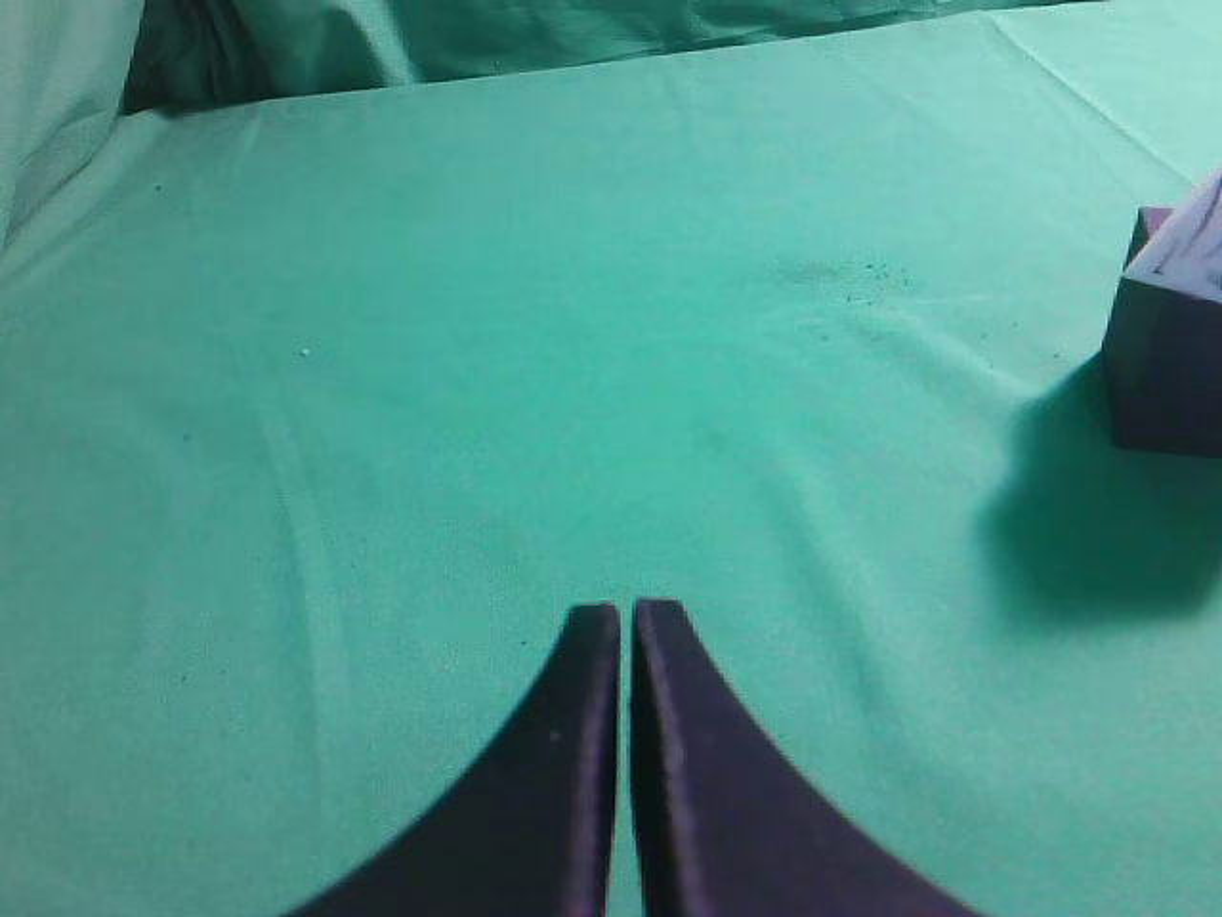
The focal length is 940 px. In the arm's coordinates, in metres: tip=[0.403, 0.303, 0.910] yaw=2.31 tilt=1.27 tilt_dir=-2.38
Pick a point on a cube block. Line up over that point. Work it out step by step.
Cube block: pixel (1165, 373)
Spot straight below the gripper: below the image
Error right in the image ~ 0.165 m
Error up in the image ~ 0.173 m
Image right, in the arm's axes = (cos(yaw), sin(yaw)) = (cos(2.31), sin(2.31)) = (-0.674, 0.739)
Image up, in the arm's axes = (-sin(yaw), cos(yaw)) = (-0.739, -0.674)
Move = error right * image right + error up * image up = 0.165 * (-0.674, 0.739) + 0.173 * (-0.739, -0.674) = (-0.239, 0.005) m
Goal = tip + move = (0.403, 0.303) + (-0.239, 0.005) = (0.164, 0.308) m
Length of the move = sqrt((-0.239)**2 + 0.005**2) = 0.239 m
Lined up already (within 0.02 m)? 0.239 >= 0.02, so no
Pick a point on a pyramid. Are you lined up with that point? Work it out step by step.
Pyramid: pixel (1203, 228)
Spot straight below the gripper: below the image
Error right in the image ~ 0.185 m
Error up in the image ~ 0.209 m
Image right, in the arm's axes = (cos(yaw), sin(yaw)) = (cos(2.31), sin(2.31)) = (-0.674, 0.739)
Image up, in the arm's axes = (-sin(yaw), cos(yaw)) = (-0.739, -0.674)
Move = error right * image right + error up * image up = 0.185 * (-0.674, 0.739) + 0.209 * (-0.739, -0.674) = (-0.279, -0.004) m
Goal = tip + move = (0.403, 0.303) + (-0.279, -0.004) = (0.124, 0.299) m
Length of the move = sqrt((-0.279)**2 + (-0.004)**2) = 0.279 m
Lined up (within 0.02 m)? 0.279 >= 0.02, so no
